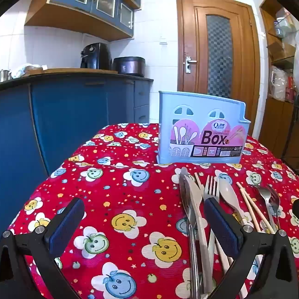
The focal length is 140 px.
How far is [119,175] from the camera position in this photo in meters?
0.216

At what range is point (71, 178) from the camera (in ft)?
0.674

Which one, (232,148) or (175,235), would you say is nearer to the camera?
(175,235)

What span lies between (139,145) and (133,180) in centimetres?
15.2

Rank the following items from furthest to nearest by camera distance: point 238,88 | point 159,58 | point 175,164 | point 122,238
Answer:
point 159,58 > point 238,88 > point 175,164 > point 122,238

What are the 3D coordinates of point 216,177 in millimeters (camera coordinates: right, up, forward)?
(114, -46, 221)

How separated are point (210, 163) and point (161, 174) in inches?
4.09

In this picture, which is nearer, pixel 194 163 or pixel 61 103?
pixel 194 163

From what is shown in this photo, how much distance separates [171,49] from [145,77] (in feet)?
1.380

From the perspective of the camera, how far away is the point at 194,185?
19.6cm

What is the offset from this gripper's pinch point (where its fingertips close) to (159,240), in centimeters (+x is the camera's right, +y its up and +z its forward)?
(1.4, -5.0, -0.6)

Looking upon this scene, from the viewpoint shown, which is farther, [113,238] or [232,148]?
[232,148]

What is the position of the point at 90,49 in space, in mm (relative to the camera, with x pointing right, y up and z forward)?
(-414, 735, 775)

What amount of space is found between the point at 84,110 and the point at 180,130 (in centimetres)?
55.4

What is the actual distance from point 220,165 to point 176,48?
1.403 meters

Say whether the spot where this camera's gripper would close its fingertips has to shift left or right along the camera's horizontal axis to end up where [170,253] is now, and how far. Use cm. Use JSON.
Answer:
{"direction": "right", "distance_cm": 2.5}

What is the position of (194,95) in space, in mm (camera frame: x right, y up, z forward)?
(71, 86, 210)

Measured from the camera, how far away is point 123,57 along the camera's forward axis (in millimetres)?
1065

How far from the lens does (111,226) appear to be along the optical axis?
0.449ft

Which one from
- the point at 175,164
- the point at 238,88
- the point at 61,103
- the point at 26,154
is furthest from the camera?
the point at 238,88

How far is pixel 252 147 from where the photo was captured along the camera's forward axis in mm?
374

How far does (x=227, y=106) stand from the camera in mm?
214

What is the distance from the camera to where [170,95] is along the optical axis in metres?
0.213

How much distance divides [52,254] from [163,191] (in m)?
0.167

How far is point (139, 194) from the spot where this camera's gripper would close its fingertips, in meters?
0.067

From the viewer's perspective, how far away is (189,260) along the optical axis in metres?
0.101

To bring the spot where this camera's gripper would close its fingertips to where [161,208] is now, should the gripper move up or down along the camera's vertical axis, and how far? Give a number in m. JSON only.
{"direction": "down", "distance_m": 0.033}
